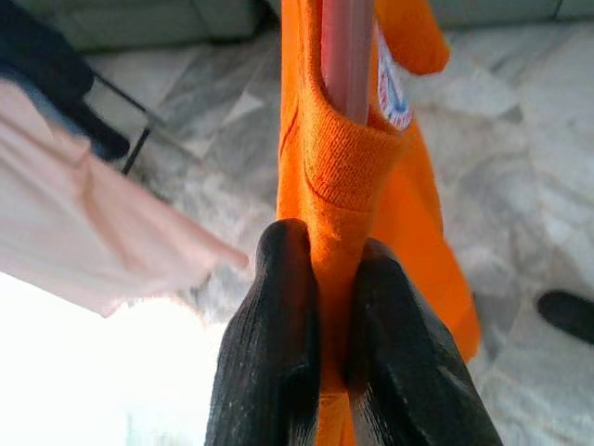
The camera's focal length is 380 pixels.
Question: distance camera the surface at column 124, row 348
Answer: Roughly 86.3 centimetres from the viewpoint.

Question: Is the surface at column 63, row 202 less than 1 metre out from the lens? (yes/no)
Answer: Yes

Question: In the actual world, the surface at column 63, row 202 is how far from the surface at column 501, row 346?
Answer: About 70.0 centimetres, straight-line.

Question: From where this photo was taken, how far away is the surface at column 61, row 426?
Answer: The camera is 82.6 centimetres from the surface at column 61, row 426.

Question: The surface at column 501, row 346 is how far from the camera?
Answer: It's 63.5 centimetres away.

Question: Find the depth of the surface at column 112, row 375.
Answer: 84.2 centimetres.

